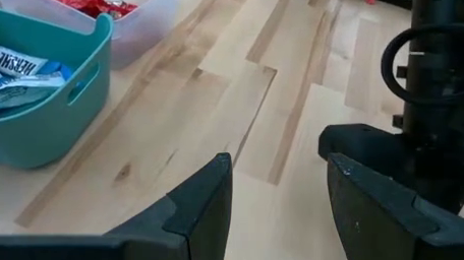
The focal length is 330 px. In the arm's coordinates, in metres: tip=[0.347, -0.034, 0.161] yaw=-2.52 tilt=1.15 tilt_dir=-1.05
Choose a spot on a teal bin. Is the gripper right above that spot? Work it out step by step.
Teal bin: at (22, 140)
Spot straight below the gripper: below the image
Gap right in the image ≈ -0.149 m
Gap up in the image ≈ 0.084 m
Image right, in the arm's axes = (cos(yaw), sin(yaw)) = (cos(-2.52), sin(-2.52)) = (-0.813, -0.582)
Image up, in the arm's axes = (-sin(yaw), cos(yaw)) = (0.582, -0.813)
Move = gap right * image right + gap up * image up = -0.149 * (-0.813, -0.582) + 0.084 * (0.582, -0.813) = (0.170, 0.018) m
Goal = tip + move = (0.347, -0.034) + (0.170, 0.018) = (0.517, -0.016) m
Distance to move = sqrt(0.170^2 + 0.018^2) = 0.171 m
Lined up (within 0.02 m)? 0.171 >= 0.02, so no
